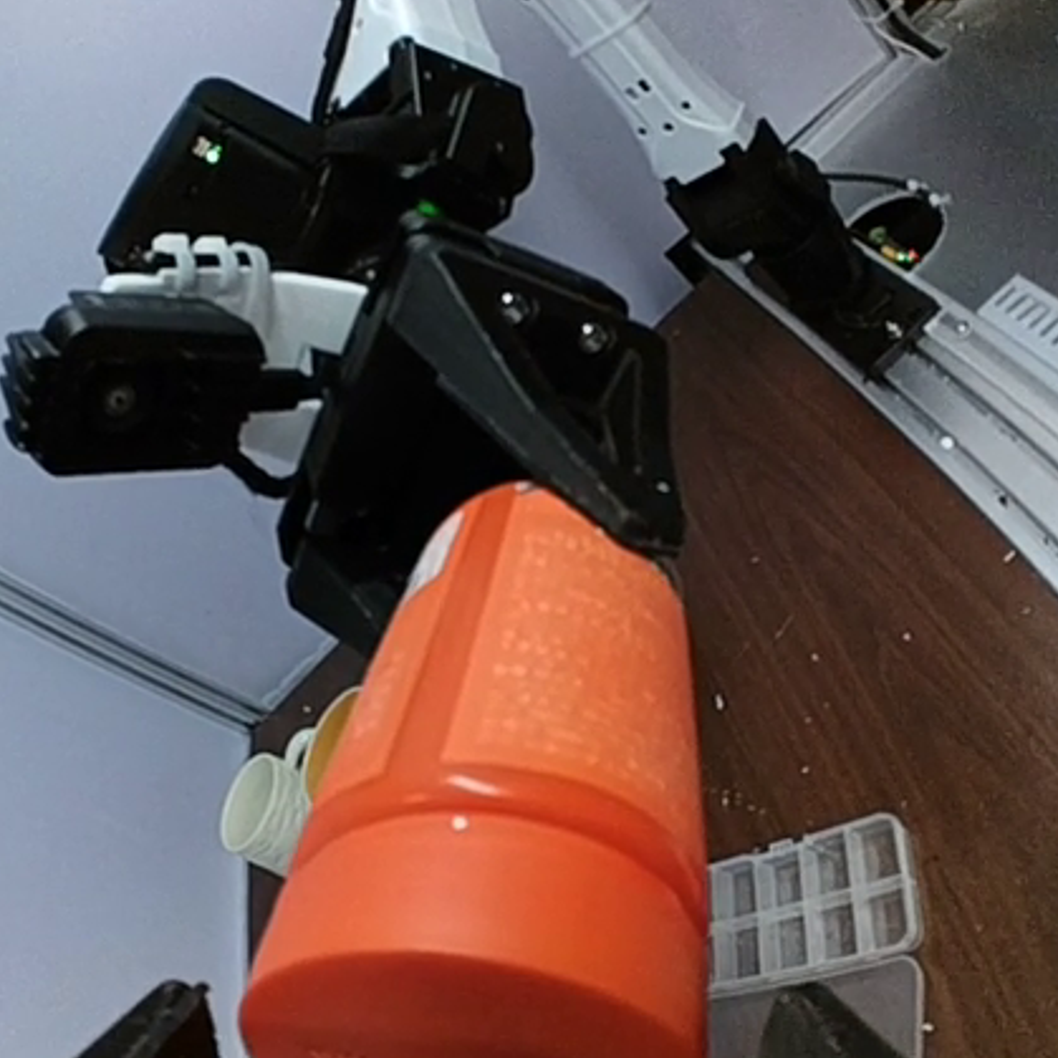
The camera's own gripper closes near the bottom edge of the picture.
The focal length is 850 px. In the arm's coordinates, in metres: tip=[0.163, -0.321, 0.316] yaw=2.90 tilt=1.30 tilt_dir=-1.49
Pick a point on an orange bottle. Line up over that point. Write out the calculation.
Orange bottle: pixel (478, 986)
Spot straight below the gripper: (492, 1036)
Gap right in the image: about 0.020 m
Gap up in the image: about -0.001 m
Image right, in the arm's axes = (cos(yaw), sin(yaw)) = (cos(2.90), sin(2.90)) = (-0.971, 0.239)
Image up, in the arm's axes = (-sin(yaw), cos(yaw)) = (-0.239, -0.971)
Move = gap right * image right + gap up * image up = 0.020 * (-0.971, 0.239) + (-0.001) * (-0.239, -0.971) = (-0.019, 0.006) m
New position = tip + move = (0.163, -0.321) + (-0.019, 0.006) = (0.144, -0.315) m
Length of the move = sqrt((-0.019)^2 + 0.006^2) = 0.01992 m
Already lined up (within 0.02 m)? 0.01992 < 0.02, so yes
